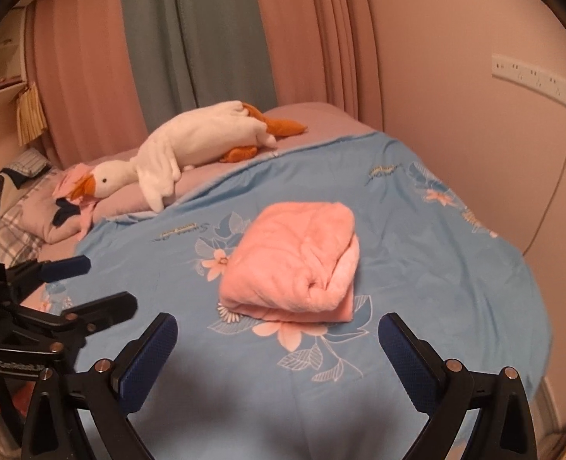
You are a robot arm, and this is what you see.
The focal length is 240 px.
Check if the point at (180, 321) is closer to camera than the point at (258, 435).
no

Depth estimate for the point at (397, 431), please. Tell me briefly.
Roughly 7.0 in.

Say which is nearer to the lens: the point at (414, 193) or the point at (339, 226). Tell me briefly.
The closer one is the point at (339, 226).

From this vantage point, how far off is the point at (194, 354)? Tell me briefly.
It's roughly 12.1 in from the lens.

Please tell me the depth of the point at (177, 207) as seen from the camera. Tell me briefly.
Maybe 25.1 in.

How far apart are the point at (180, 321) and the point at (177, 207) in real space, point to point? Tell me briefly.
It comes to 14.9 in.

